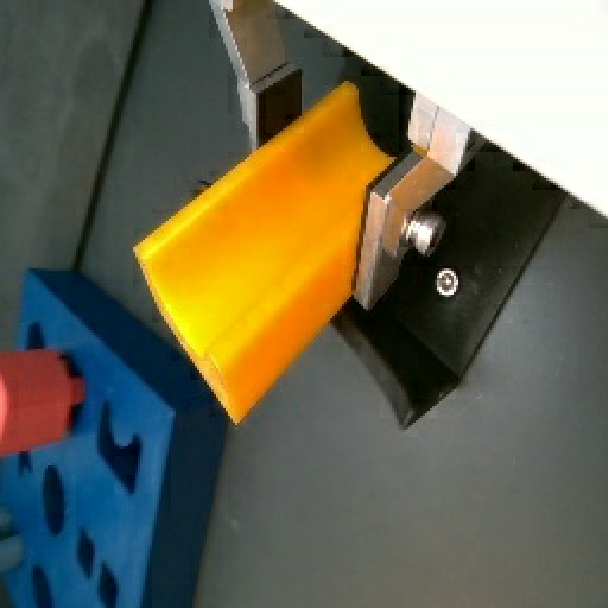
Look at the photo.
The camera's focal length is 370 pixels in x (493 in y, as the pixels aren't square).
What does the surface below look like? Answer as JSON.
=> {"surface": "plain, flat", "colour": "dark grey"}
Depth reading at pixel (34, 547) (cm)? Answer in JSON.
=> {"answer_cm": 32.2}
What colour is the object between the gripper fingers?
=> It is yellow-orange.
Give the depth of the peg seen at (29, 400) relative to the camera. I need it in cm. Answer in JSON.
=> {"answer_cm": 24.4}
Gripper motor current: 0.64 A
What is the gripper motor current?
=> 0.64 A
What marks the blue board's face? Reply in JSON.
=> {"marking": "cut-out holes of various shapes"}
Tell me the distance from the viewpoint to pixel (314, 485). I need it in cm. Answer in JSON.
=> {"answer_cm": 22.0}
